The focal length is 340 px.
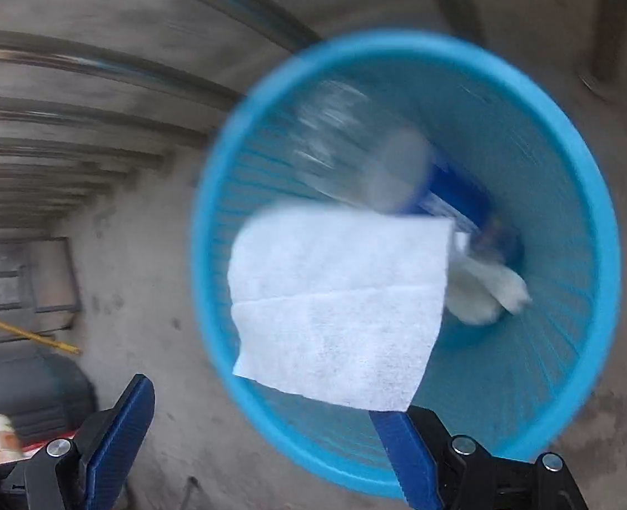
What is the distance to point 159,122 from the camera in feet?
1.467

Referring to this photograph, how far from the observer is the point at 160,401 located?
0.646m

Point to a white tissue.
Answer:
(334, 307)

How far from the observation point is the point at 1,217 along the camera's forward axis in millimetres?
850

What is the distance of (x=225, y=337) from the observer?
0.691 ft

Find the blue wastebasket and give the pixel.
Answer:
(590,213)

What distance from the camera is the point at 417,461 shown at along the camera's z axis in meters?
0.072

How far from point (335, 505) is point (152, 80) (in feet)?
1.917

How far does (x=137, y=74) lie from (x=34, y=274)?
97.4 centimetres

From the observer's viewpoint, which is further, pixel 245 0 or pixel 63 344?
pixel 63 344

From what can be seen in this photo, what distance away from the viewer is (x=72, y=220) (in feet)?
3.249

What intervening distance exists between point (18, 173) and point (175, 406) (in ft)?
2.107

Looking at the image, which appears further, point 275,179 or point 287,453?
point 275,179

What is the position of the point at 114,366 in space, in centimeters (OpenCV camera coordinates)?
(-53.9, 30.1, 78.7)

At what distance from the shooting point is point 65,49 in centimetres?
20.8

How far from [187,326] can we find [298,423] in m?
0.441

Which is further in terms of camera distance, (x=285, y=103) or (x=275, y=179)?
(x=275, y=179)

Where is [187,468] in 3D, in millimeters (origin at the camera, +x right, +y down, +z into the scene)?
(-262, 463, 601)

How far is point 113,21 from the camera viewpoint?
25.8 centimetres
